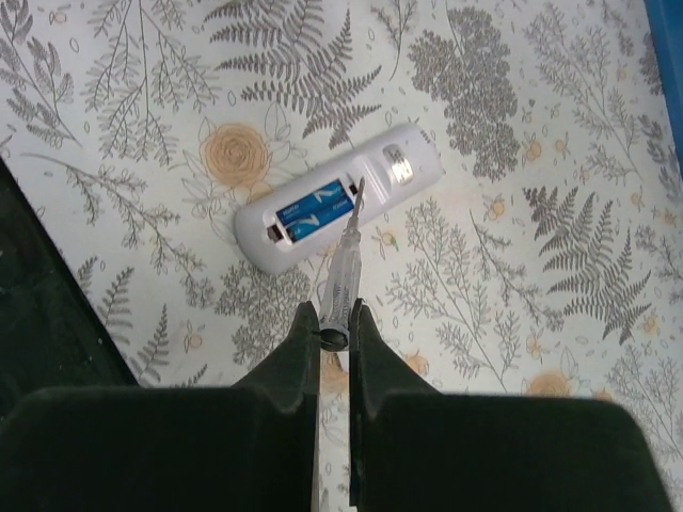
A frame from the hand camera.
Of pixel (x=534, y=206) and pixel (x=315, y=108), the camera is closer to pixel (x=315, y=108).
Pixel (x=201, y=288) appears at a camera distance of 252 mm.
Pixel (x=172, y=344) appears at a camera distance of 246 mm.
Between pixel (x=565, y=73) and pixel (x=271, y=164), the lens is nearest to pixel (x=271, y=164).
